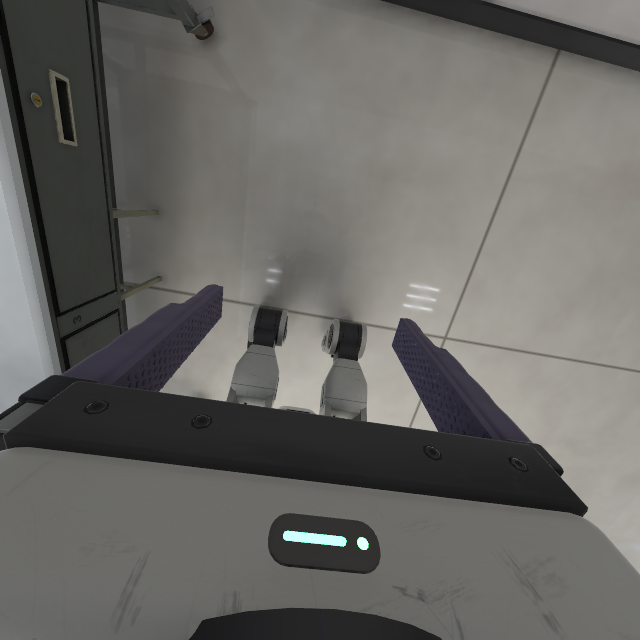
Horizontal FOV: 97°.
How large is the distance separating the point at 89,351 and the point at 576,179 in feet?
5.682

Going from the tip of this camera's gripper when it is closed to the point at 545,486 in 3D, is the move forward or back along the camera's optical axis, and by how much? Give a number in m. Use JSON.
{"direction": "back", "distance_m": 0.138}

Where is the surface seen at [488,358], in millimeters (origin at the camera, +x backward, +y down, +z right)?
(-1433, 195, 855)

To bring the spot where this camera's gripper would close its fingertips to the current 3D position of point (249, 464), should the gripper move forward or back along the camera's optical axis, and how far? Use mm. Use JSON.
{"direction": "back", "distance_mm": 148}

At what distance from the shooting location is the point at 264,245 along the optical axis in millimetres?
1205

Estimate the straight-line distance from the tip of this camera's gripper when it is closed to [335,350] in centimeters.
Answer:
69.5

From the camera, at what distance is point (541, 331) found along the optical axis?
4.528 ft

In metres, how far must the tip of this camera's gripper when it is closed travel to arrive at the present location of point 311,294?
1.089

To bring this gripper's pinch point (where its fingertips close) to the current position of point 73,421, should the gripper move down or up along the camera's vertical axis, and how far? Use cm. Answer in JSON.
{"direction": "down", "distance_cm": 2.4}

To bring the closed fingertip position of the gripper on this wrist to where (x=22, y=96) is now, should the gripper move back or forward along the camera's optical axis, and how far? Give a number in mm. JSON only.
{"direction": "forward", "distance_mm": 201}

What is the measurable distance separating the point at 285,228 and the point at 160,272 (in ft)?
1.924

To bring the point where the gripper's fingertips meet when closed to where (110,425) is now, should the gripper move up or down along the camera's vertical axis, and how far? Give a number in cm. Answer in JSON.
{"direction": "down", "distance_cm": 2.5}

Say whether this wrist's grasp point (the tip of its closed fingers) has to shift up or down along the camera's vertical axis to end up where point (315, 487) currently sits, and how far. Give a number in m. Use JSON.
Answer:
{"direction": "down", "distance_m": 0.036}

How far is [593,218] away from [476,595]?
1.668m

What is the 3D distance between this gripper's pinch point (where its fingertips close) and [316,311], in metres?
1.114

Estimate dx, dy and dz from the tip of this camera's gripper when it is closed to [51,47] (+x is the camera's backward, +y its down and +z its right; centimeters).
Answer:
(-23.1, -42.2, -41.2)

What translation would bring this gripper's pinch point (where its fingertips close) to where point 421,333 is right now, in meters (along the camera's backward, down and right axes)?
(0.023, 0.011, 0.073)

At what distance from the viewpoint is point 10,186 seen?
0.397m

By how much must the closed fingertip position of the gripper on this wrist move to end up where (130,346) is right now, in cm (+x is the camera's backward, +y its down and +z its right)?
(9.9, 1.2, -6.7)

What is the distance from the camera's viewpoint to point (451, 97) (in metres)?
1.020
